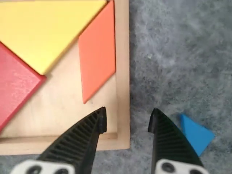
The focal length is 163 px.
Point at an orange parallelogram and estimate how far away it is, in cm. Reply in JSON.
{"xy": [98, 54], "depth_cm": 11.8}
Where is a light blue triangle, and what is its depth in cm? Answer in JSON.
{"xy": [195, 134], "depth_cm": 13.7}
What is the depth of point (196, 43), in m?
0.127
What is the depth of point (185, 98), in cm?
13.7
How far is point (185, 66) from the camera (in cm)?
13.0
